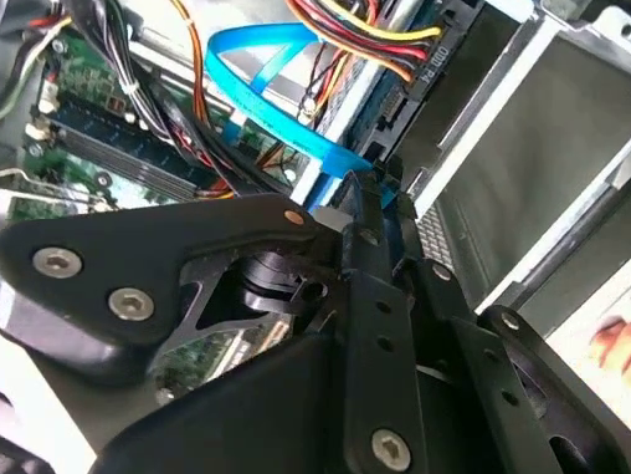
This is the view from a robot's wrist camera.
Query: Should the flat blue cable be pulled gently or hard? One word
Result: Gently
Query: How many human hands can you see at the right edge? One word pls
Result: One
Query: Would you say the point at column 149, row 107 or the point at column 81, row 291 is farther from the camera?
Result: The point at column 149, row 107.
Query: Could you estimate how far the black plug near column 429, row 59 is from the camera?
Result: 13.8 centimetres.
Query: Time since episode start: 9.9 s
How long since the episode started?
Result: It's been 9.9 s since the episode started.
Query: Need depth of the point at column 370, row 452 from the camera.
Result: 6.1 centimetres.
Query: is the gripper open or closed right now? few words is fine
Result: Closed, or nearly so
